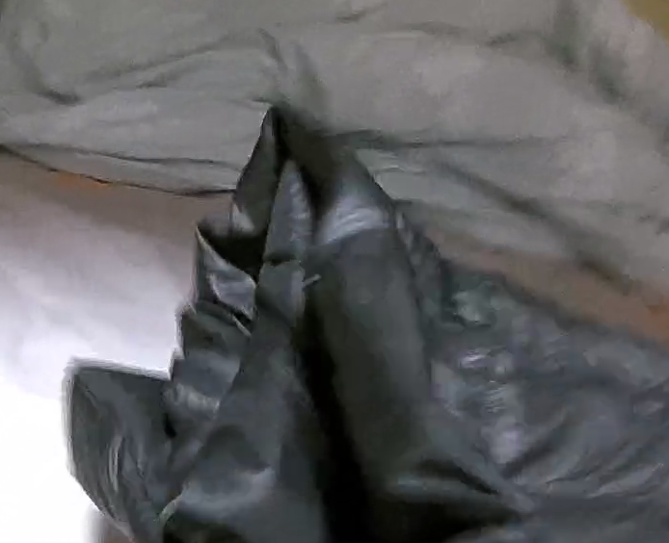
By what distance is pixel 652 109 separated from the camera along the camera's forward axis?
2.345 ft

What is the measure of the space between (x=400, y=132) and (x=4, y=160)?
351 millimetres

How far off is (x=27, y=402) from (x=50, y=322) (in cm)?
6.0

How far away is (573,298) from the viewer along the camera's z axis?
1.745ft

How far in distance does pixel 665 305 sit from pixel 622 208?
0.462ft

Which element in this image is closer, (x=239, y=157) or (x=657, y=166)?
(x=239, y=157)

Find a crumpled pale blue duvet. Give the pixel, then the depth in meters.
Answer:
(290, 55), 0.514 meters

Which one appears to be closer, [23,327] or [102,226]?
[23,327]

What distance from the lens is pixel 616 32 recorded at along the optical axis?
2.097 ft

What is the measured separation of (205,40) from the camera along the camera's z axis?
0.50 metres

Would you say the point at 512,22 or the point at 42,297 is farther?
the point at 512,22

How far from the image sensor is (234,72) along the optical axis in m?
0.49

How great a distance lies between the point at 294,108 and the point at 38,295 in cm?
30.5

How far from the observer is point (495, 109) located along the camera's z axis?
1.720 feet

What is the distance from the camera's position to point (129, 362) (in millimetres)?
278

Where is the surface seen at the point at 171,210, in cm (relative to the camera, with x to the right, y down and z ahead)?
(-12.0, -4.8, 42.9)

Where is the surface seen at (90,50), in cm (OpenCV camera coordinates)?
(-21.7, -21.7, 49.3)

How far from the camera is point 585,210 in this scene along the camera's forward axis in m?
0.55
